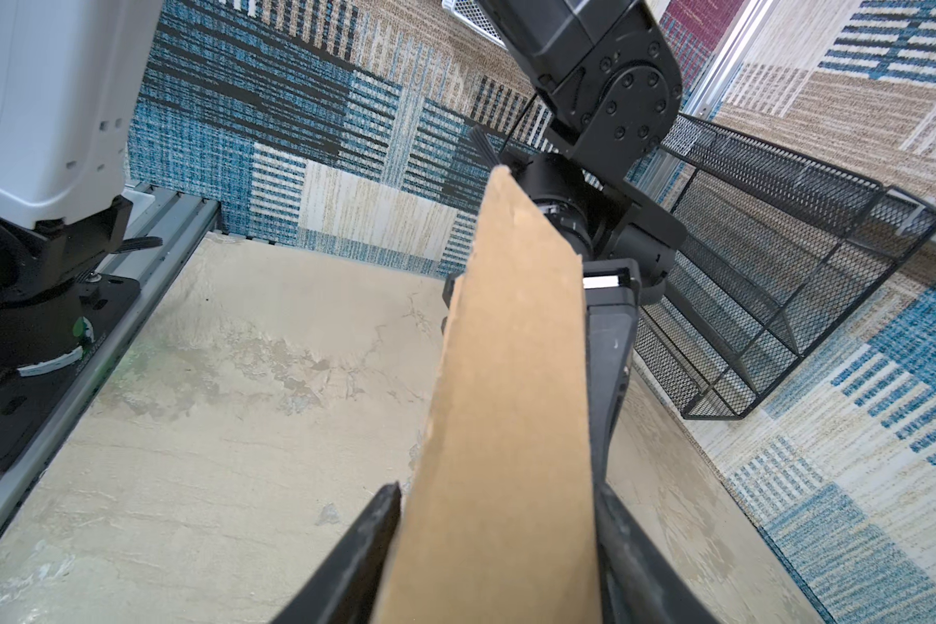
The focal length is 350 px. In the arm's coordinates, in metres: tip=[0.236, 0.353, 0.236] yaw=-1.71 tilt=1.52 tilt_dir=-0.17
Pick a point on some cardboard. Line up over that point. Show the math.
Cardboard: at (494, 557)
Going straight down, the gripper lands at: (489, 508)
Offset right in the image ≈ -0.007 m
Offset up in the image ≈ -0.020 m
Image right, in the arm's axes = (cos(yaw), sin(yaw)) = (cos(-1.71), sin(-1.71)) = (-0.139, -0.990)
Image up, in the arm's axes = (-sin(yaw), cos(yaw)) = (0.990, -0.139)
Move = offset right × image right + offset up × image up = -0.007 × (-0.139, -0.990) + (-0.020) × (0.990, -0.139) = (-0.019, 0.010) m
New position = tip + move = (0.236, 0.353) + (-0.019, 0.010) = (0.217, 0.363) m
Distance to move = √((-0.019)² + 0.010²) = 0.021 m
Lined up before moving (within 0.02 m)? 0.021 ≥ 0.02, so no
